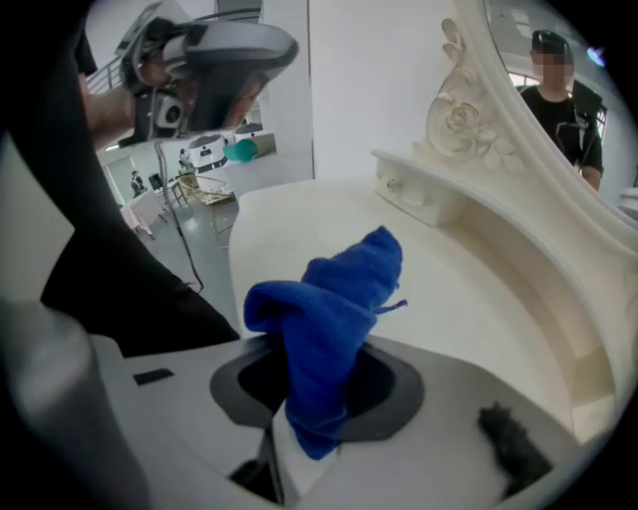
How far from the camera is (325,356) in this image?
6.7cm

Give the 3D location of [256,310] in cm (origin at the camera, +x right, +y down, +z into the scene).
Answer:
(-3.9, 3.4, 8.6)

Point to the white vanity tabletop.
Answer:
(469,290)

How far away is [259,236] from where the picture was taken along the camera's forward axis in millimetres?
219

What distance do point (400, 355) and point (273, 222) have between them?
0.794 ft

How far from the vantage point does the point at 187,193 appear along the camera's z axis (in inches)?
105.46

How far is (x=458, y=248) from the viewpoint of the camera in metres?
0.185

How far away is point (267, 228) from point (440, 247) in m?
0.269

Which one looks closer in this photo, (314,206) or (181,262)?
(314,206)

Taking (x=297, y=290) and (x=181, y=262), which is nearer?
(x=297, y=290)

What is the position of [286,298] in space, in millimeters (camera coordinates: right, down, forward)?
(-17, 21, 73)

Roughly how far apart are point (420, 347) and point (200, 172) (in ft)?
9.433

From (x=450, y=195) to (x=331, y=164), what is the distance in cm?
73.7

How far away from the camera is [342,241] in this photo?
0.204m

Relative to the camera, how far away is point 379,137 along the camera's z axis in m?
0.401

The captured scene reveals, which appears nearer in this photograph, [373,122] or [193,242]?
[373,122]

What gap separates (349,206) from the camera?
0.275 metres

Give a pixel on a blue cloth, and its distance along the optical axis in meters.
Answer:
(334, 300), 0.069 meters

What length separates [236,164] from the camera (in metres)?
0.798
